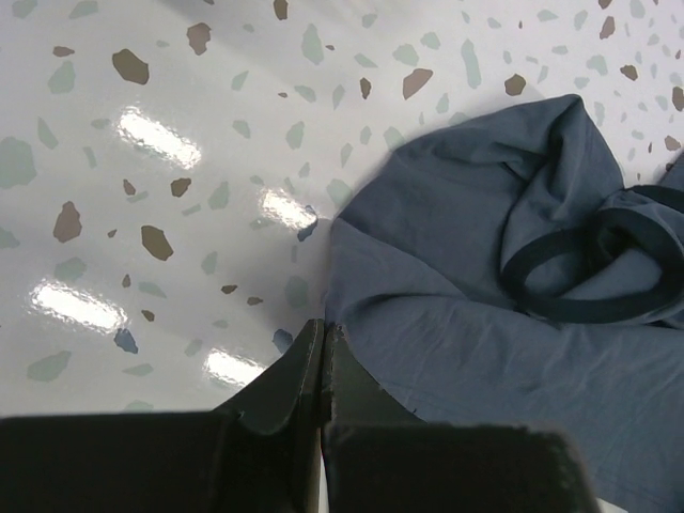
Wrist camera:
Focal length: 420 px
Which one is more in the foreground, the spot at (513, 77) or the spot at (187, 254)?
the spot at (187, 254)
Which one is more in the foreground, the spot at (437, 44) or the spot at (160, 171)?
the spot at (160, 171)
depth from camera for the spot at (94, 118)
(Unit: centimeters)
approx. 21.1 cm
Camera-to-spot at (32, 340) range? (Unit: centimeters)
approx. 21.0 cm
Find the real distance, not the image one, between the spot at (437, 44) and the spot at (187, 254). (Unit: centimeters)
approx. 20.7 cm
